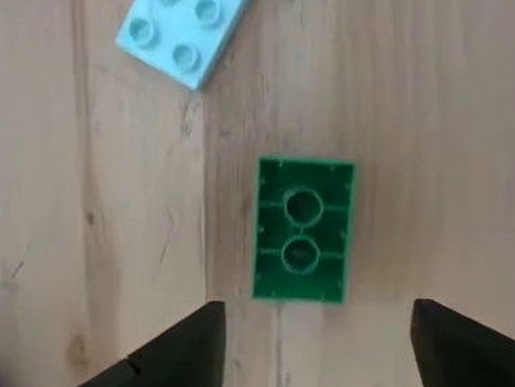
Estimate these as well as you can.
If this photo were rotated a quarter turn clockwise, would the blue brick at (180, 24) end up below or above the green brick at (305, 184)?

above

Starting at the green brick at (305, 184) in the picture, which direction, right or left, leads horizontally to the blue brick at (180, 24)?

left

